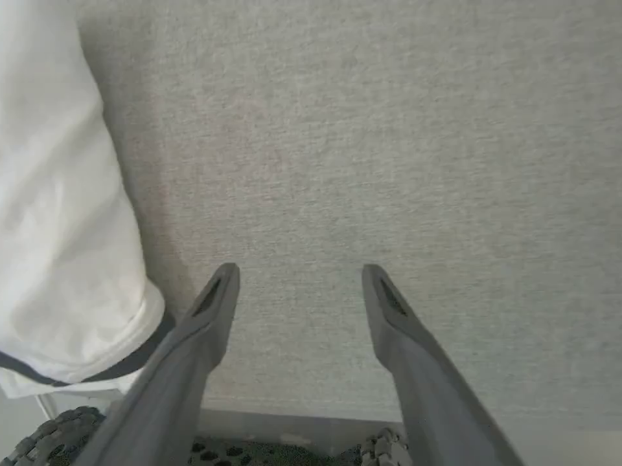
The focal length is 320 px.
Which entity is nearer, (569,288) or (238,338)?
(569,288)

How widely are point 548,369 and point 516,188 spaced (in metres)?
0.082

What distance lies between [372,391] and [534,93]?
0.493ft

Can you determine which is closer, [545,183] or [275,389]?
[545,183]

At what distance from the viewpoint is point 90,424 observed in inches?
7.53

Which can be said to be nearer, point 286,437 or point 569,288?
point 569,288

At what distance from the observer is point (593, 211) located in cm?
13.0

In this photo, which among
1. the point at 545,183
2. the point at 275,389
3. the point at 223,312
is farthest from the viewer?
the point at 275,389

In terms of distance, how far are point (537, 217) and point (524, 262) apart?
20mm

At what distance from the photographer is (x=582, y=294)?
0.135 m

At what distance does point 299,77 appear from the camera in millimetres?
150

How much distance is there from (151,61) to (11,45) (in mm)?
60

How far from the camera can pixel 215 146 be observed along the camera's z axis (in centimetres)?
15.8

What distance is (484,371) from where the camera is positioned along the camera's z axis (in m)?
0.145

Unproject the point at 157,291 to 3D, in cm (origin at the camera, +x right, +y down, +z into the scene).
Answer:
(-7.6, 2.9, 15.5)

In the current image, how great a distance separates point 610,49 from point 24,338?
0.277 metres

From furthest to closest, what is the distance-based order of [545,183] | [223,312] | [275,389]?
[275,389]
[545,183]
[223,312]

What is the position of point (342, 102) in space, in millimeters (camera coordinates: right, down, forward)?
(14, -60, 146)

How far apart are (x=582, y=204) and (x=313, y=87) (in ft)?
0.411

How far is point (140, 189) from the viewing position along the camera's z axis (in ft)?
0.547

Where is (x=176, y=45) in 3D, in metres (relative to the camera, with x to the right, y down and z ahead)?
(-0.070, -0.098, 0.162)

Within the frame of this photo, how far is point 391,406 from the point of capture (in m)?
0.153

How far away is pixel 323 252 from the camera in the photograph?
0.152 m
